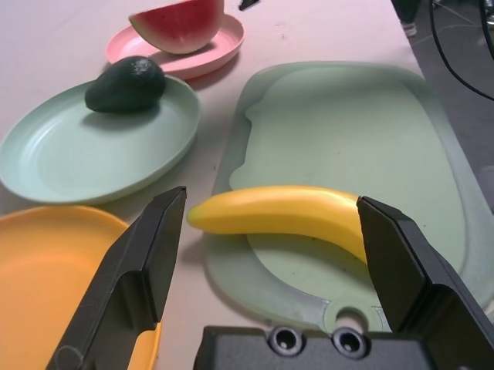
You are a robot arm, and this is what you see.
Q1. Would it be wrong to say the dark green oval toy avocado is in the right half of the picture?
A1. Yes.

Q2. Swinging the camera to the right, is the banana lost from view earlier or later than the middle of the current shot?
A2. Later.

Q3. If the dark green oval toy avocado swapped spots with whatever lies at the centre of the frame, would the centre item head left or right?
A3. Left.

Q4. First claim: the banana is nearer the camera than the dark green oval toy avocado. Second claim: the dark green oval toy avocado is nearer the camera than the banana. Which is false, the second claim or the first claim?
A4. The second claim.

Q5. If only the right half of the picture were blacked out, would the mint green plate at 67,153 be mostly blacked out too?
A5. No.

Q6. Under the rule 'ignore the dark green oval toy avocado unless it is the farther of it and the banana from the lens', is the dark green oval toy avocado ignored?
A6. No.

